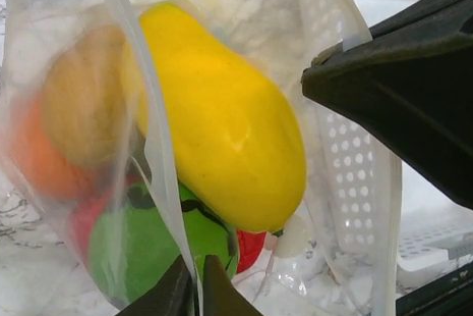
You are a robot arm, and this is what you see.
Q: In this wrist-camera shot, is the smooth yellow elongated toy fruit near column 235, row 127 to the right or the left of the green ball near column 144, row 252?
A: right
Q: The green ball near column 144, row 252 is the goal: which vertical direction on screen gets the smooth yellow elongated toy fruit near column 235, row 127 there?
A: down
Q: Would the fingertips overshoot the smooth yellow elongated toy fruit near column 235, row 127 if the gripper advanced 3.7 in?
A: yes
